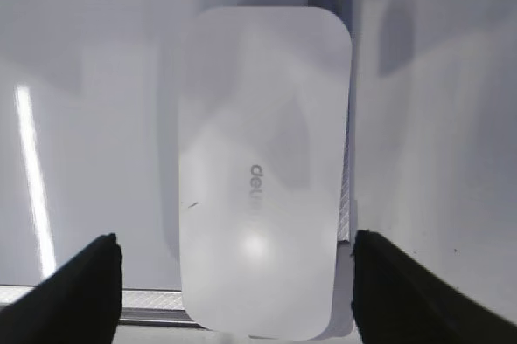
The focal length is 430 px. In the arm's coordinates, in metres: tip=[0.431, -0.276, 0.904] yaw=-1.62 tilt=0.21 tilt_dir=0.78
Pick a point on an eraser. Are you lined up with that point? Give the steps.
Eraser: pixel (259, 169)
Spot straight below the gripper: (249, 207)
Error right in the image ≈ 0.003 m
Error up in the image ≈ 0.015 m
Image right, in the arm's axes = (cos(yaw), sin(yaw)) = (cos(-1.62), sin(-1.62)) = (-0.049, -0.999)
Image up, in the arm's axes = (-sin(yaw), cos(yaw)) = (0.999, -0.049)
Move = error right × image right + error up × image up = 0.003 × (-0.049, -0.999) + 0.015 × (0.999, -0.049) = (0.015, -0.004) m
New position = tip + move = (0.431, -0.276) + (0.015, -0.004) = (0.446, -0.280) m
Length of the move = √(0.015² + (-0.004)²) = 0.016 m
Lined up (within 0.02 m)? 0.016 < 0.02, so yes
